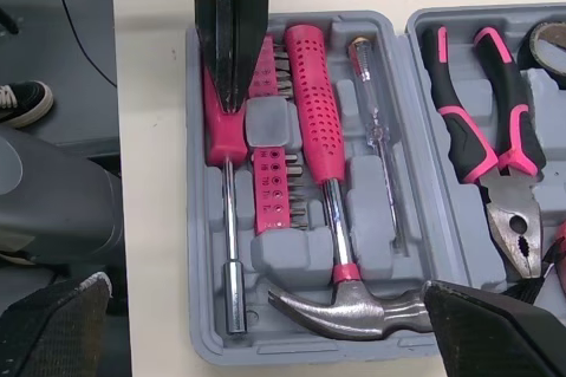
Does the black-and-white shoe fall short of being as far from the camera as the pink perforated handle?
no

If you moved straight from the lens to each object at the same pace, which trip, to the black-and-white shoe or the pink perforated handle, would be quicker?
the pink perforated handle

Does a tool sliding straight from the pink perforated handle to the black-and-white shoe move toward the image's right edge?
no

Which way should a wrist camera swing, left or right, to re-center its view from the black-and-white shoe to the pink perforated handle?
right

